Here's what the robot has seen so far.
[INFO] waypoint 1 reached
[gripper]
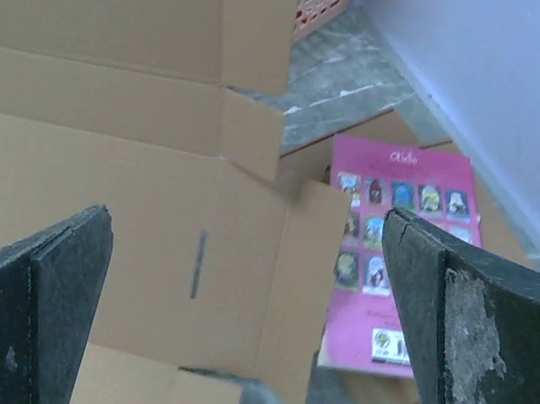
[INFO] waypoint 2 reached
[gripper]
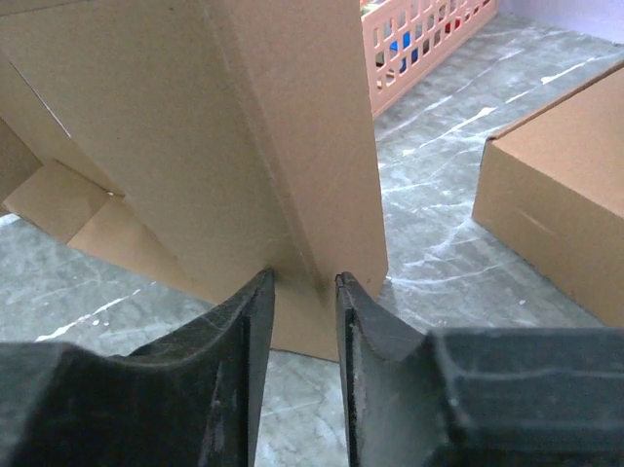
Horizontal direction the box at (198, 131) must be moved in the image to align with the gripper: right.
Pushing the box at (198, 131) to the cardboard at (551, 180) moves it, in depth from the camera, farther
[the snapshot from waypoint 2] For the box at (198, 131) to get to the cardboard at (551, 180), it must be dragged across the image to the right.
